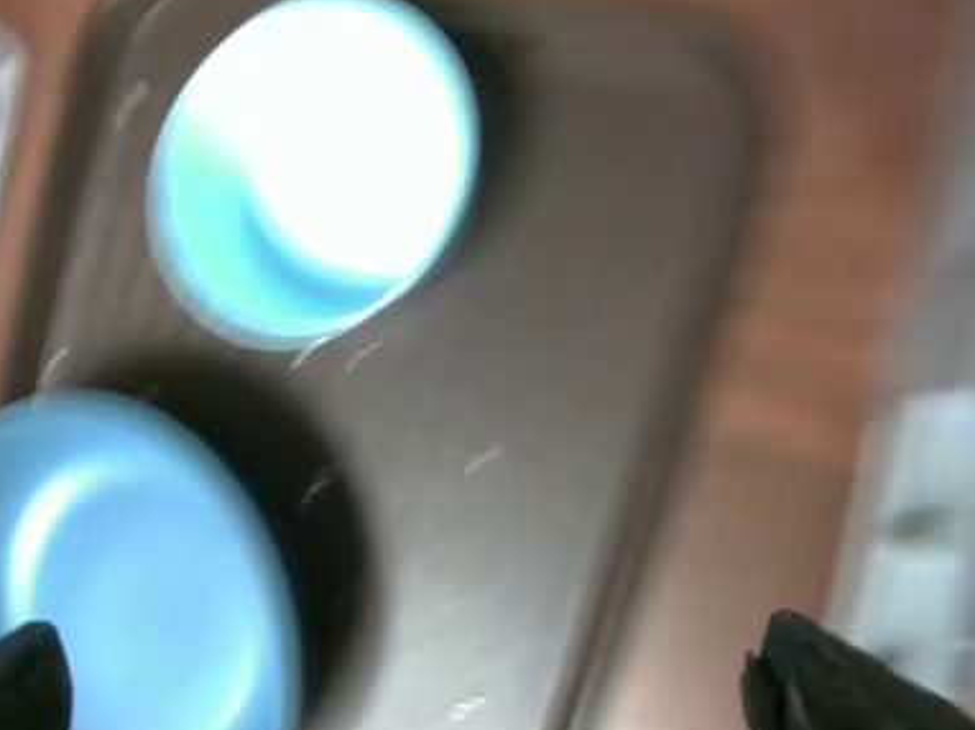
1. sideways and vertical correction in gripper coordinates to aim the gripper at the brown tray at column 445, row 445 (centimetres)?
right by 1.8 cm and down by 8.5 cm
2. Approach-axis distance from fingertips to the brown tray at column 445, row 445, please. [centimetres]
21.6 cm
